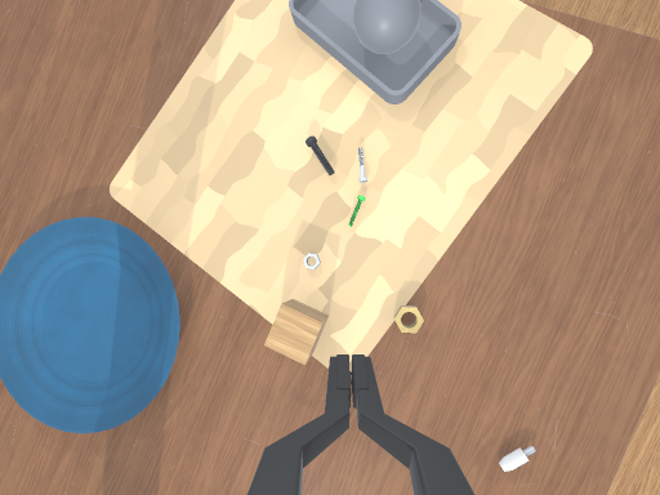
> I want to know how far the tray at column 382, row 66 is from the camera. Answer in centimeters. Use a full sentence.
Seen from the camera, the tray at column 382, row 66 lies at a depth of 36.4 cm.
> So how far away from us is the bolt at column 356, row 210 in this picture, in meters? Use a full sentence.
Measured from the camera, the bolt at column 356, row 210 is 0.358 m away.
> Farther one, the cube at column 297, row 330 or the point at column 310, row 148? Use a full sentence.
Ranking the cube at column 297, row 330 and the point at column 310, row 148 by depth, the farther comes out as the point at column 310, row 148.
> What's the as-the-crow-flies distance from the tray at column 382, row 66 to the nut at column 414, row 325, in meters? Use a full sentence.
The distance of the tray at column 382, row 66 from the nut at column 414, row 325 is about 0.280 m.
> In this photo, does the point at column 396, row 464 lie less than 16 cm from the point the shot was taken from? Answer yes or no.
No
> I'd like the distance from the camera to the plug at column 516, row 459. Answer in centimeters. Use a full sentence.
The estimated depth of the plug at column 516, row 459 from the camera is 32.1 cm.
